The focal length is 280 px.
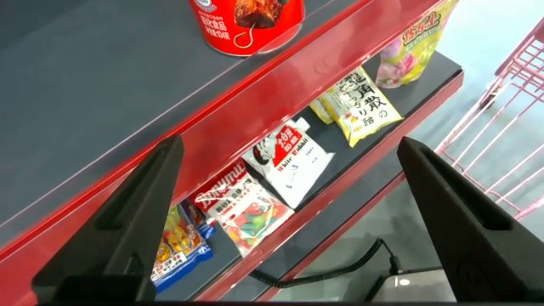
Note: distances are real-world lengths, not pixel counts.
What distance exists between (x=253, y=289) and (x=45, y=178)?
81.7 cm

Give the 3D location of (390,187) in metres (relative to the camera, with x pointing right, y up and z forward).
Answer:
(0.403, -0.095, 0.941)

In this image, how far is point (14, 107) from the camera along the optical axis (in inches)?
6.78

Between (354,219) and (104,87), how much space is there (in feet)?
2.873

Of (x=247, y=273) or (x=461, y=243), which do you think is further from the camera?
(x=247, y=273)

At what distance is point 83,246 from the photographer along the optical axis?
0.238ft

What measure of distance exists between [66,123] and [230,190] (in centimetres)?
37.6

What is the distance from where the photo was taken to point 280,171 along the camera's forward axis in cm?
53.8

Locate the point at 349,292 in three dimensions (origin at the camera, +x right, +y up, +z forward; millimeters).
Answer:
(255, -437, 908)

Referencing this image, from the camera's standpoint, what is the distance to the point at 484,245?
0.076 metres

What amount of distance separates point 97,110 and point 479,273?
0.191m

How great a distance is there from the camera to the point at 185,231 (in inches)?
20.18

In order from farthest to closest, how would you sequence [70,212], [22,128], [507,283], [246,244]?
[246,244] > [22,128] > [70,212] > [507,283]

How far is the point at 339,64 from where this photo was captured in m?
0.185

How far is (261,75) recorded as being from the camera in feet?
0.525

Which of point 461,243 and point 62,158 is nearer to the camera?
point 461,243

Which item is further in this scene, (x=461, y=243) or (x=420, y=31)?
(x=420, y=31)

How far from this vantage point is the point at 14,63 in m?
0.191

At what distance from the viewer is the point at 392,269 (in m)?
0.801

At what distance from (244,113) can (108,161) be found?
0.258 feet

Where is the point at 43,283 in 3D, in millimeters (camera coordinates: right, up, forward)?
(-53, -28, 63)

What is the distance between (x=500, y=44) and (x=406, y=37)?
3.383ft

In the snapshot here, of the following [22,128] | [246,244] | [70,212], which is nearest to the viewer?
[70,212]
